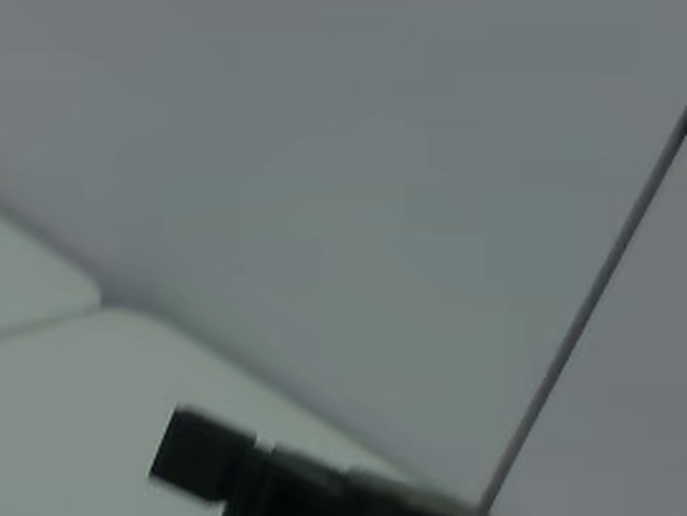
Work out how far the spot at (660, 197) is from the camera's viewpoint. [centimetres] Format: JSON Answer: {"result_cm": 61.6}
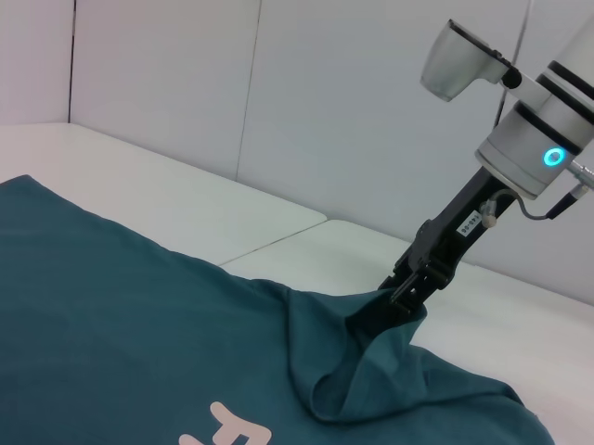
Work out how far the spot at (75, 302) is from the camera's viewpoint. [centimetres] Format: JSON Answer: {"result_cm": 48.6}
